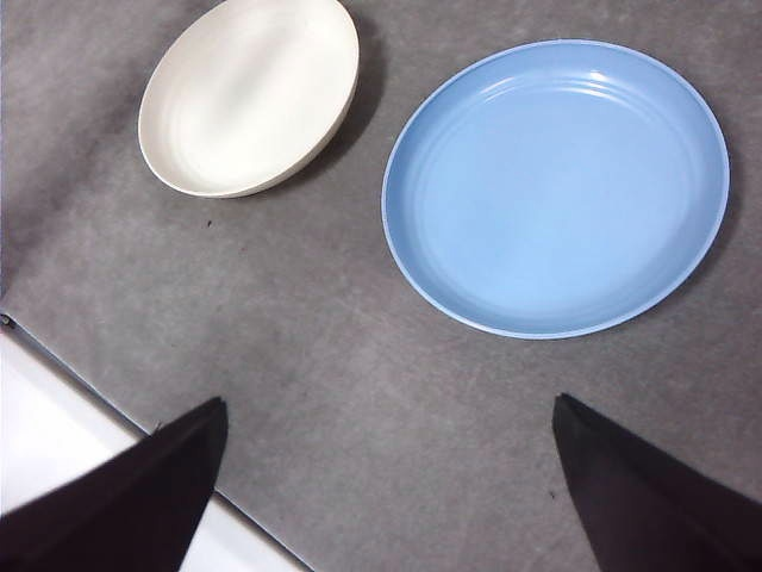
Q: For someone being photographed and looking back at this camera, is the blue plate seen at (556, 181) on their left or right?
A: left
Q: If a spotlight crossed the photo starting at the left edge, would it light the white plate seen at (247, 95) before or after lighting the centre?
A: before
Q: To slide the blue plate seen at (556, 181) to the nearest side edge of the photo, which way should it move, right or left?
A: right
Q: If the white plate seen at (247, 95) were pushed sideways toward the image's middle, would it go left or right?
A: right
